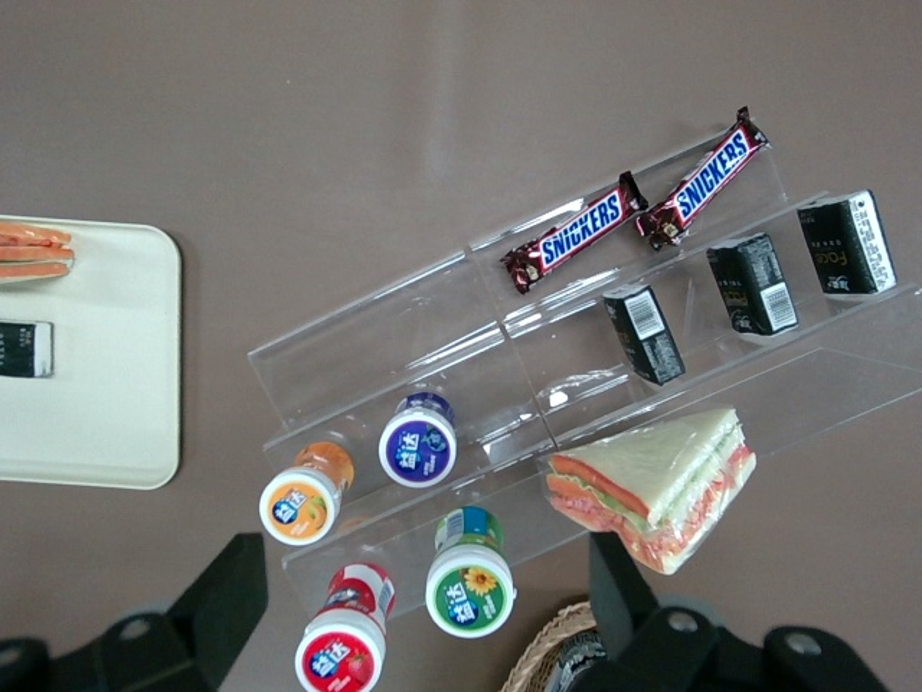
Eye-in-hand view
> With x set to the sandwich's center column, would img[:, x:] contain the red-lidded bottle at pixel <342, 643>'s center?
no
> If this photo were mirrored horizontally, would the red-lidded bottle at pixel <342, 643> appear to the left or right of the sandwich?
right
